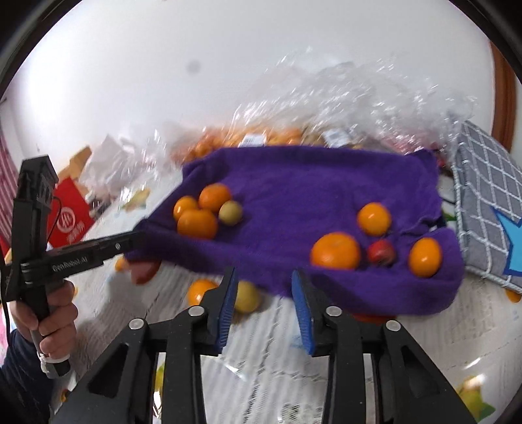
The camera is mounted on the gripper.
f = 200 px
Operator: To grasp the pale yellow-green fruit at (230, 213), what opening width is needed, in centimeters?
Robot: 2.7 centimeters
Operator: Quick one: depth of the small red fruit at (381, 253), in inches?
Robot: 5.6 inches
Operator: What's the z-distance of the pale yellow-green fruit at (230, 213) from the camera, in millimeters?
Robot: 220 millimeters
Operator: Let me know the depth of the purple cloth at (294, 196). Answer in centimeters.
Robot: 25.2 centimeters
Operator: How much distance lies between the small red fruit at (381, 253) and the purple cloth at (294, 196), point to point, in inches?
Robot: 5.4 inches
